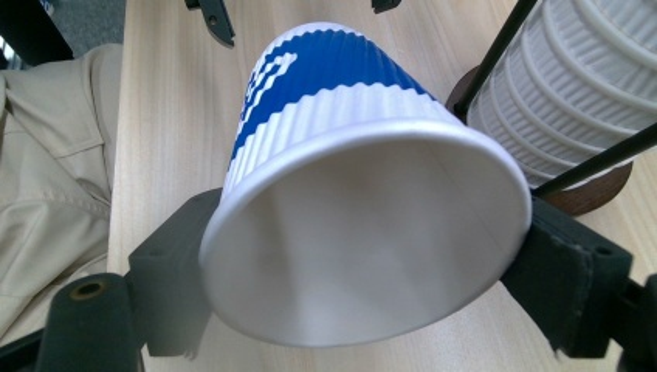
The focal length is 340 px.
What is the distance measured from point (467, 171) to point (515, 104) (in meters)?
0.101

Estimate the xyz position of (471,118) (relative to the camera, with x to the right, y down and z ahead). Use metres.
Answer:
(0.081, -0.038, 0.190)

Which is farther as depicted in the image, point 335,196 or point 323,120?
point 335,196

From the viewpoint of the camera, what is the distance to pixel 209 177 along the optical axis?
0.200 m

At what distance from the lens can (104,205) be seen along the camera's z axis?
287 millimetres

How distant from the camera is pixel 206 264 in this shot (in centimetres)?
6.7

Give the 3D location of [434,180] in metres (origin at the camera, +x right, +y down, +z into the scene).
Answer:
(0.026, -0.001, 0.083)

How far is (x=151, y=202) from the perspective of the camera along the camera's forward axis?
7.68 inches

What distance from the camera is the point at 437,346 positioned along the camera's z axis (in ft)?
0.553

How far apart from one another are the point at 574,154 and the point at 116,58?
35.4cm

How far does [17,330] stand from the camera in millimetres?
227

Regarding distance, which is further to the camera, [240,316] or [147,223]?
[147,223]

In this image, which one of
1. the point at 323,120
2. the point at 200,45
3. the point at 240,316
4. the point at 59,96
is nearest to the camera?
the point at 323,120

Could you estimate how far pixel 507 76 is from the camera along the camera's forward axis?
0.152 m

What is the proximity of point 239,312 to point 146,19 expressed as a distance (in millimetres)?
251

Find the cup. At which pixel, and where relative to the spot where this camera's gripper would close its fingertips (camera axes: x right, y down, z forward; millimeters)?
(364, 210), offset (1, 0, -19)

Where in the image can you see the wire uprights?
[502,47]

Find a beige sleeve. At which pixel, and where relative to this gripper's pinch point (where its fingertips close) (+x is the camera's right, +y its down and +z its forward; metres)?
(55, 177), offset (-0.221, -0.013, 0.147)

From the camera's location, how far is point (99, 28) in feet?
3.480

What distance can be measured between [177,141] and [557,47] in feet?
0.651
